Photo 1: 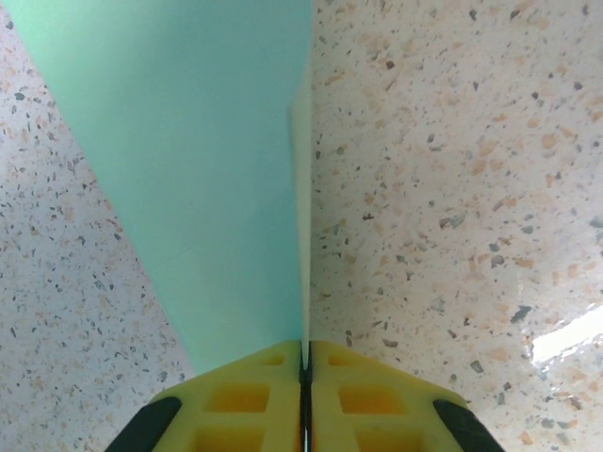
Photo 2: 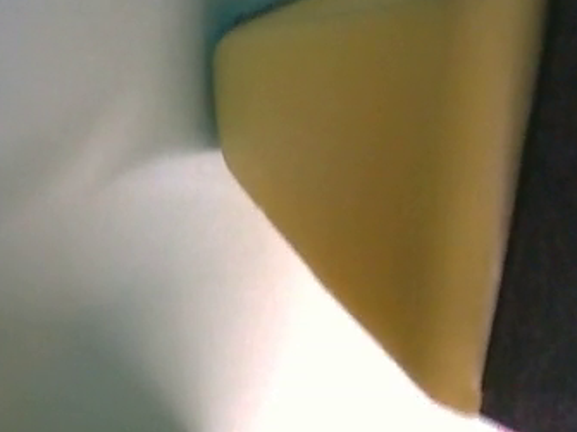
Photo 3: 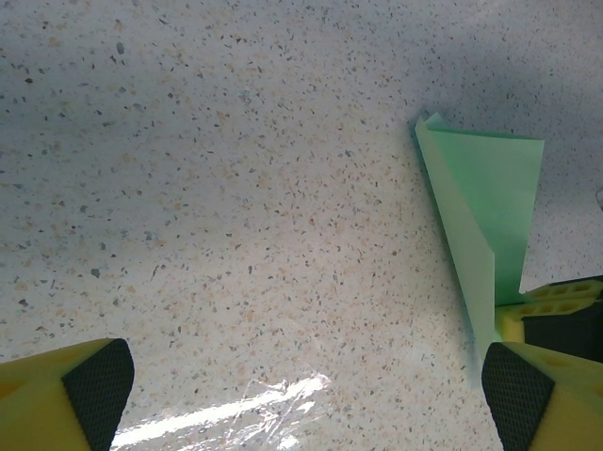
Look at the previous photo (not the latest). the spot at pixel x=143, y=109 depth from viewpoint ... 7 cm
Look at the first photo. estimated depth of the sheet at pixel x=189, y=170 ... 11 cm
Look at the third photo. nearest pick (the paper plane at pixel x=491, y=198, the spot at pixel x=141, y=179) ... the spot at pixel x=141, y=179
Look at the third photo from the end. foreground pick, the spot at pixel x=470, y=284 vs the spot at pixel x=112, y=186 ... the spot at pixel x=470, y=284
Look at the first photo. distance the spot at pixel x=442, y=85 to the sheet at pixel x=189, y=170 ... 8 cm
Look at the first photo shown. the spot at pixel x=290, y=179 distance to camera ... 10 cm
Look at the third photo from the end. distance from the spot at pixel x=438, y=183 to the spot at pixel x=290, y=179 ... 4 cm
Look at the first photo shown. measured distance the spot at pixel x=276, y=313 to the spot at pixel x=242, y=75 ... 7 cm
